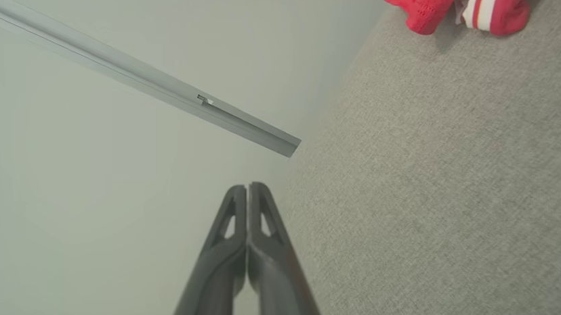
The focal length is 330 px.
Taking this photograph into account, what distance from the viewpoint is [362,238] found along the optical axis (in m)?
0.248

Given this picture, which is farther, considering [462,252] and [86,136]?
[86,136]

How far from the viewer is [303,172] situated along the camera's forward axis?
398 mm

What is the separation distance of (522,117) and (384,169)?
94mm

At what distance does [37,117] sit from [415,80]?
76.7cm

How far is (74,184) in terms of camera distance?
0.781 m

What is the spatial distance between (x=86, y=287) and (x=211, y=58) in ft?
2.532

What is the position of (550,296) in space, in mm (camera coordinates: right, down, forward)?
(109, 56, 144)

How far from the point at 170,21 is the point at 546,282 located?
2.200 ft

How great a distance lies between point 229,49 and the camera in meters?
0.677

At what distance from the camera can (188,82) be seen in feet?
2.291

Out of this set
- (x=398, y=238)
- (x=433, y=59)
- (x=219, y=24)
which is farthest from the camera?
(x=219, y=24)

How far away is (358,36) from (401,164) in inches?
20.19

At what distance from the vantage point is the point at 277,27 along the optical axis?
66.7cm

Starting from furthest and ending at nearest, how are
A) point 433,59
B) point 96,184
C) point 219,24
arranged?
point 96,184, point 219,24, point 433,59

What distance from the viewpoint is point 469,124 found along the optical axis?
214mm

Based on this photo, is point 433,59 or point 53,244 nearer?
point 433,59

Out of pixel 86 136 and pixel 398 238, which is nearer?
pixel 398 238

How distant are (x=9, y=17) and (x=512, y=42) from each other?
781 millimetres

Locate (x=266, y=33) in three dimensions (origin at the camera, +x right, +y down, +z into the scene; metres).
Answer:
(-0.029, -0.247, 0.671)

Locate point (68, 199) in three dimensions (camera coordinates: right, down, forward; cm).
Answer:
(-53.9, 10.6, 79.6)

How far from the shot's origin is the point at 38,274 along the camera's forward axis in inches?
34.93

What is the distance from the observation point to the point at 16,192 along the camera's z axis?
76.7 cm
